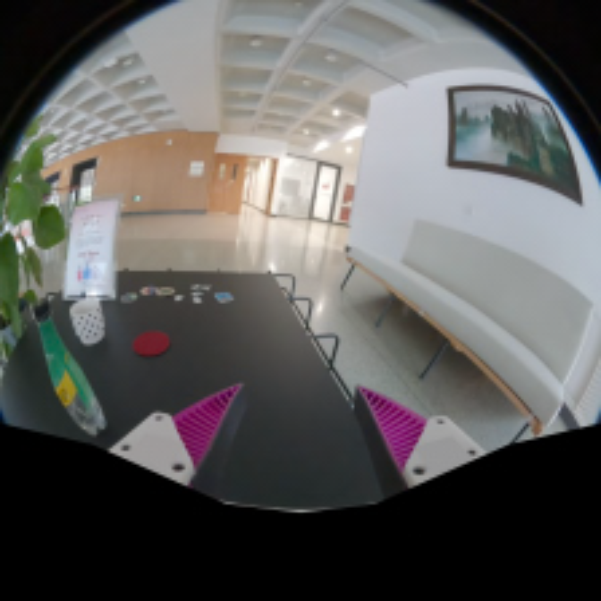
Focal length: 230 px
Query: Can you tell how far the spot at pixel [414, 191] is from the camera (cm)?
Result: 221.6 centimetres
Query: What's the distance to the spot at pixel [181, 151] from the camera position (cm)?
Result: 490.1 centimetres
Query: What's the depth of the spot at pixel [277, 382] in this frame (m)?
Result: 0.413 metres
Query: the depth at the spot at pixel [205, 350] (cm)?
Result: 45.6 centimetres
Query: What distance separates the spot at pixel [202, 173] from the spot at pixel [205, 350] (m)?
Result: 6.628 metres
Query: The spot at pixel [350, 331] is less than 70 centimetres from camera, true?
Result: no
